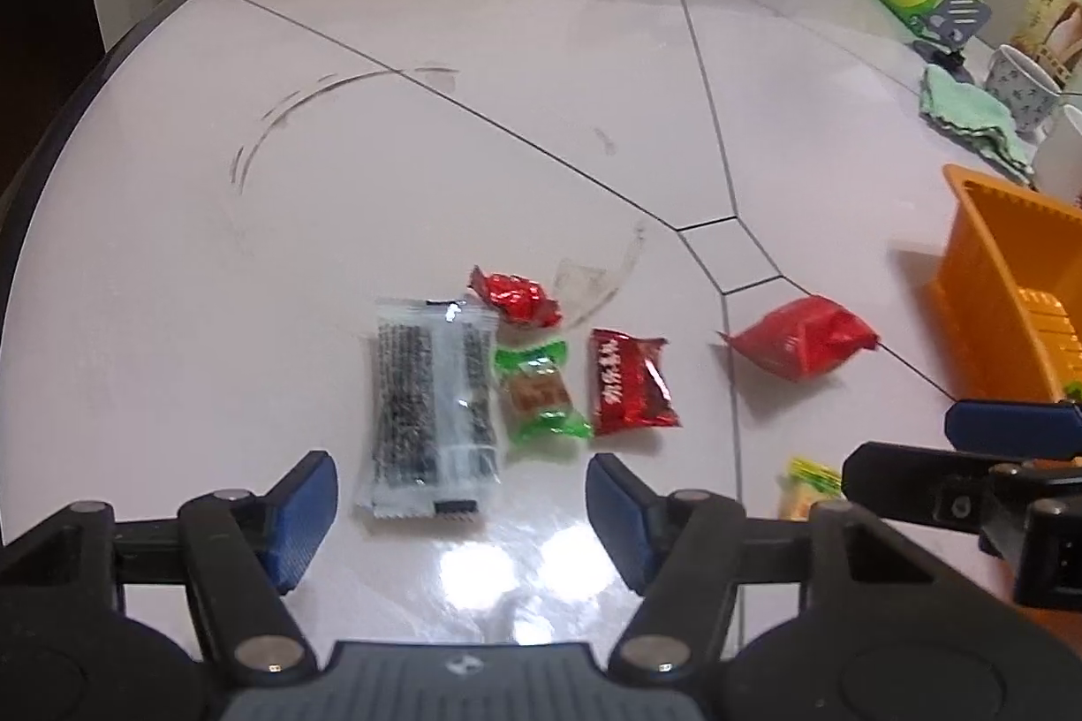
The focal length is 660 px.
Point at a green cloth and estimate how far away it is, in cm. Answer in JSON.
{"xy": [968, 114], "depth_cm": 45.5}
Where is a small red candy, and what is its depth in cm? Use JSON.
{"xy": [517, 298], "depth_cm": 26.8}
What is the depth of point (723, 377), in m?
0.282
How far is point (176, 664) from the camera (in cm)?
5.5
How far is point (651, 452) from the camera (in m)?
0.256
